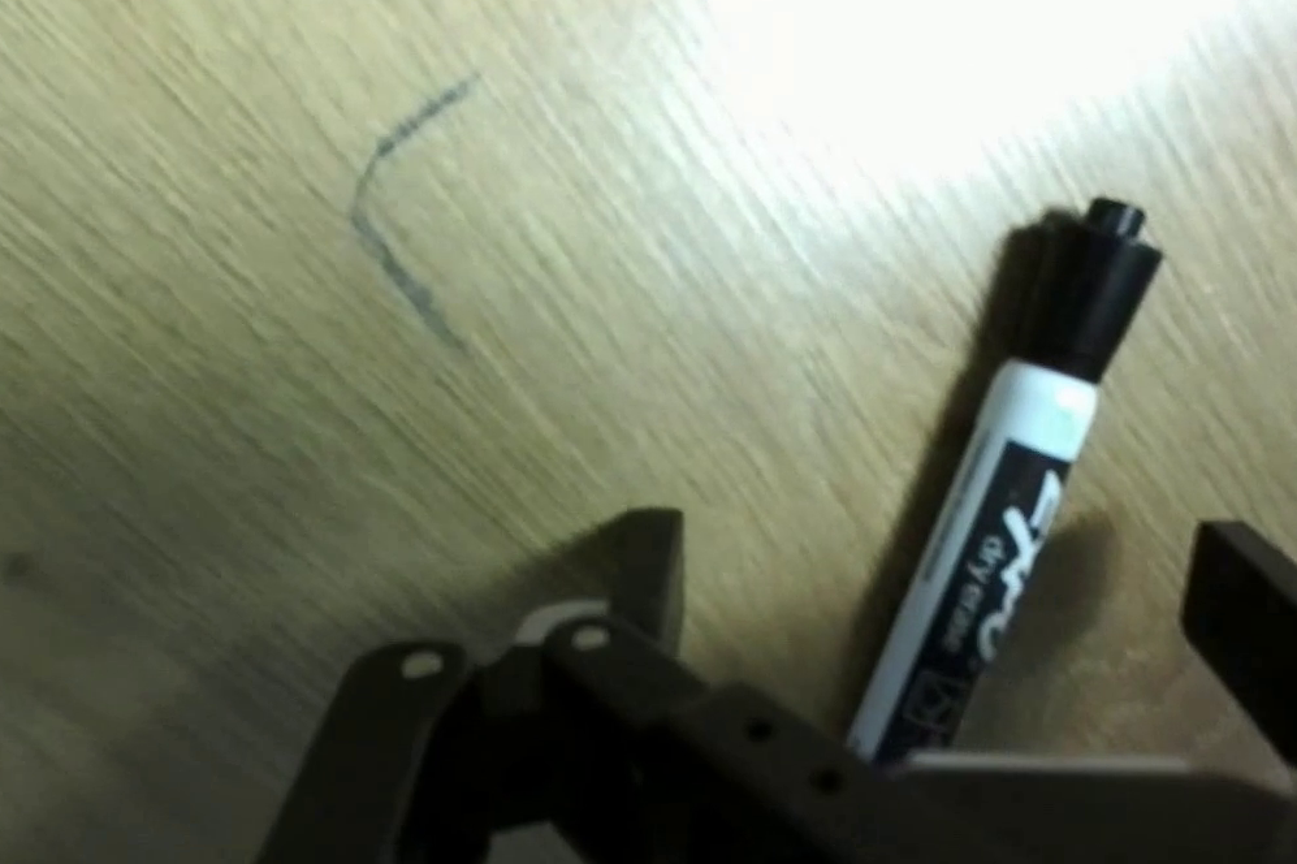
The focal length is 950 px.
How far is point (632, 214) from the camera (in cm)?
15.8
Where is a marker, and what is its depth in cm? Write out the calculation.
Position in the image: (1006, 492)
Edge pixels: (960, 466), (1058, 506)
Span in the image = √((1058 − 960)² + (506 − 466)²) = 106 px
Physical span ≈ 1.8 cm
Distance = focal length × physical span ÷ span in the image = 950 × 1.8 ÷ 106 = 16.1 cm
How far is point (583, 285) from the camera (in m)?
0.16
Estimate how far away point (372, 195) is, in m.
0.15
